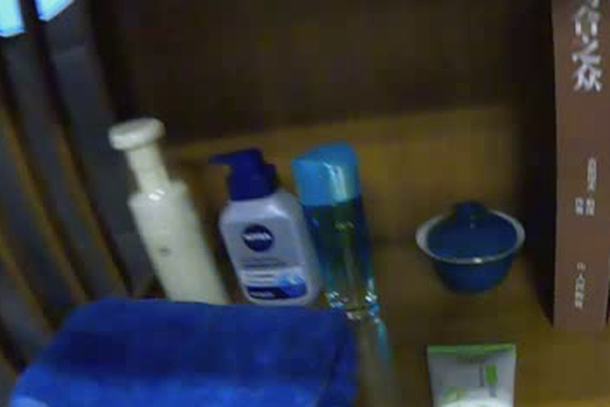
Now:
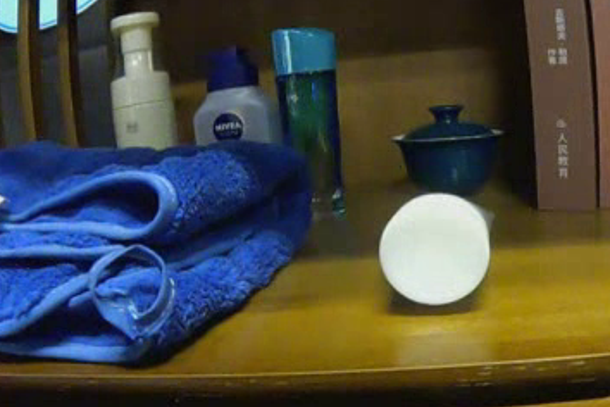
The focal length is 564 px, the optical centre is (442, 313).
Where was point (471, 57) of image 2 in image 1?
[493, 115]
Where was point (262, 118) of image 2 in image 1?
[292, 230]
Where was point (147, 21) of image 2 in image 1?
[151, 137]
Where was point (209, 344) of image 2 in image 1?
out of view
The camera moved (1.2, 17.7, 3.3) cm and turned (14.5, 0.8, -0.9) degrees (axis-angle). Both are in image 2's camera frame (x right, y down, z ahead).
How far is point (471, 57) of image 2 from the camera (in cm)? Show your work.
In image 1: (493, 115)
Lens distortion: too large to triangulate
Estimated depth ~ 43.1 cm
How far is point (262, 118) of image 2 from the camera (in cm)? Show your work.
In image 1: (292, 230)
Lens distortion: too large to triangulate
Estimated depth ~ 34.7 cm
